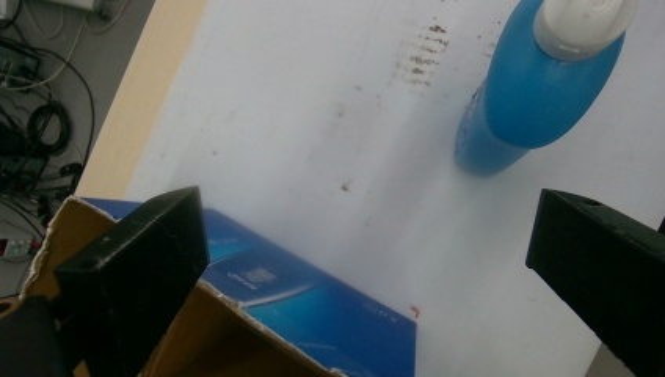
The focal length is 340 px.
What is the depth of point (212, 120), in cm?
38.9
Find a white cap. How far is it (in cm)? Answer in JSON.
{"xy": [577, 25], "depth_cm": 13.2}
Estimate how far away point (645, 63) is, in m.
0.291
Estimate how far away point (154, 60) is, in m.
0.418
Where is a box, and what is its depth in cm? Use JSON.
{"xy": [273, 319], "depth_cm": 19.9}
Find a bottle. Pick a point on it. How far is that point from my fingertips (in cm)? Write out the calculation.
Where the fingertips would meet: pixel (361, 211), depth ≈ 11.4 cm
Bottle: pixel (560, 43), depth ≈ 13.8 cm
Forward = object depth - fingertip depth = 13.8 - 11.4 = 2.4 cm
Right of the fingertips ≈ 8.4 cm
Down from the fingertips ≈ -6.7 cm
Total distance = √(forward² + right² + down²) = √(2.4² + 8.4² + (-6.7)²) = 11.0 cm
